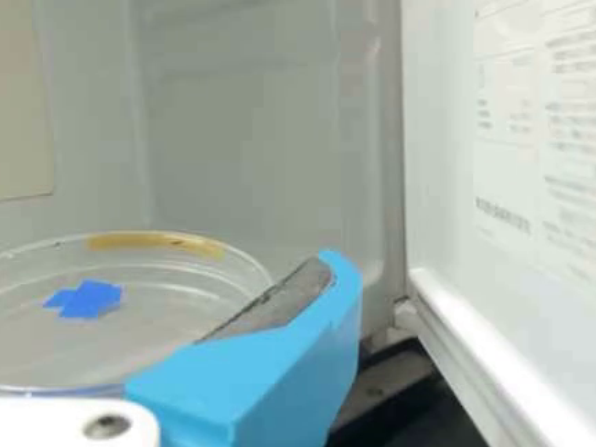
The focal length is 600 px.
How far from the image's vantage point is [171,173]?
20.23 inches

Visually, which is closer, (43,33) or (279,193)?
(279,193)

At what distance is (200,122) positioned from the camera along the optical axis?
472mm

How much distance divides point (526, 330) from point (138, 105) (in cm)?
41.6

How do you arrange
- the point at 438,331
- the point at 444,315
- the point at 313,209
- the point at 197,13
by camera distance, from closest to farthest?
the point at 444,315 < the point at 438,331 < the point at 313,209 < the point at 197,13

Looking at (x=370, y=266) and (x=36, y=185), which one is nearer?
(x=370, y=266)

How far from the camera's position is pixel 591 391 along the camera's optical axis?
15.9cm

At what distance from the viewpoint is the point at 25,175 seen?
1.553ft

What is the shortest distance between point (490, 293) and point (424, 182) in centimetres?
8.4

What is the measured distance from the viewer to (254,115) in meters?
0.423

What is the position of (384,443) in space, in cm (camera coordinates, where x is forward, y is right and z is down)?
(30.7, 4.3, 11.1)

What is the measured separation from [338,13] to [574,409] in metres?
0.257

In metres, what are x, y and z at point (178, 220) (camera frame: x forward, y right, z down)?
(0.519, -0.103, -0.003)

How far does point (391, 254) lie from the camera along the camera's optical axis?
1.189 ft

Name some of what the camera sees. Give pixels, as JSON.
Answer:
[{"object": "petri dish", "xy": [7, 330]}]

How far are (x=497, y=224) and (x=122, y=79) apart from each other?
39.5 centimetres

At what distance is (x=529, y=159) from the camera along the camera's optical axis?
18.4 centimetres

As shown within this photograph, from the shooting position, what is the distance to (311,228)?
1.307 feet
